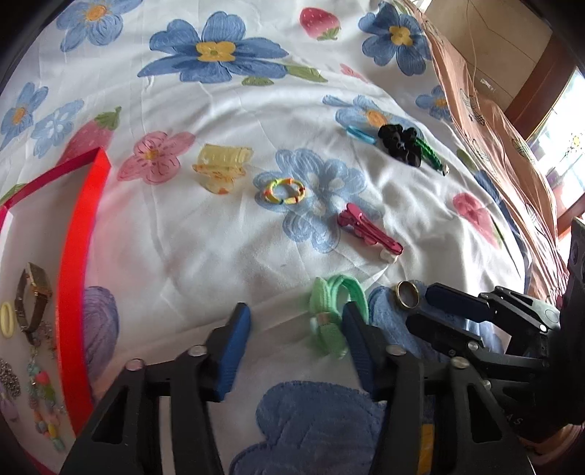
- Distance to the green braided clip @ (433,155) exceeds distance to the black scrunchie @ (400,144) by how much in millimeters?
- ~39 millimeters
- The pink clip @ (369,228) — depth in millimeters?
- ~172 millimeters
- Give me the range from the camera to pixel (259,167). Report lengths in millimeters.
- ~185 millimeters
